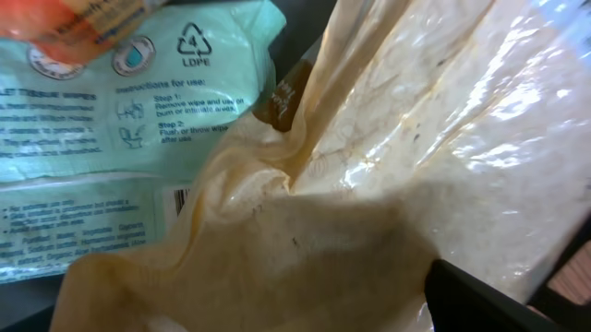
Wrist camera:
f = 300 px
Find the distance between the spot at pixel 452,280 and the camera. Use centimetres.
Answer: About 8 cm.
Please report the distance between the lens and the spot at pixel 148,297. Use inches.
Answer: About 3 in.
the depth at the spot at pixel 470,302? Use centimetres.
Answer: About 7 cm.
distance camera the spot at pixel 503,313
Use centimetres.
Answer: About 6 cm.
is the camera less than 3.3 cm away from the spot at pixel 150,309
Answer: No.
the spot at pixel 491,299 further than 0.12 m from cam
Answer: No.
